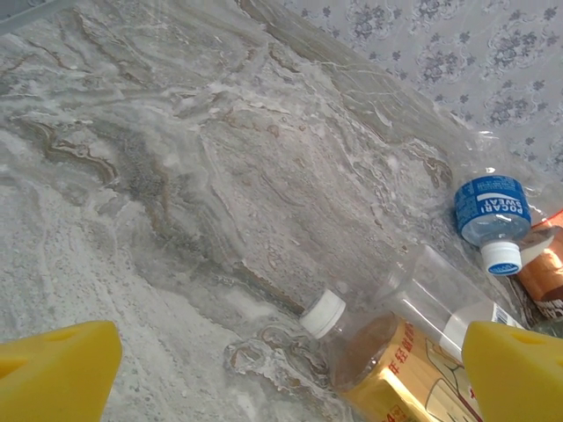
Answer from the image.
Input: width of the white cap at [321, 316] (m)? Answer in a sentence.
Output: The width across the white cap at [321, 316] works out to 0.017 m.
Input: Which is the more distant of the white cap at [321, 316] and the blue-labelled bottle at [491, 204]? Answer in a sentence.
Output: Looking at the white cap at [321, 316] and the blue-labelled bottle at [491, 204], the one further back is the blue-labelled bottle.
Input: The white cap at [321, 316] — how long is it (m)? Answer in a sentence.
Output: Judging from the image, the white cap at [321, 316] is about 0.029 m long.
